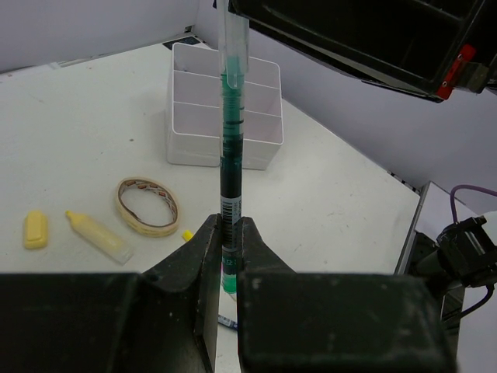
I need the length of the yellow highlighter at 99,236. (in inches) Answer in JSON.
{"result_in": 4.1}
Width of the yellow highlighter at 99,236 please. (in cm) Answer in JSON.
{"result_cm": 2.7}
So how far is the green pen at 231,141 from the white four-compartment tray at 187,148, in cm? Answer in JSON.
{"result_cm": 38.1}
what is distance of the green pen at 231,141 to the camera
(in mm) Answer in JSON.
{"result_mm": 116}
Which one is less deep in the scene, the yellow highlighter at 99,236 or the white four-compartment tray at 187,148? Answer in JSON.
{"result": "yellow highlighter"}
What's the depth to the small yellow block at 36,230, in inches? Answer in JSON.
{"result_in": 14.1}
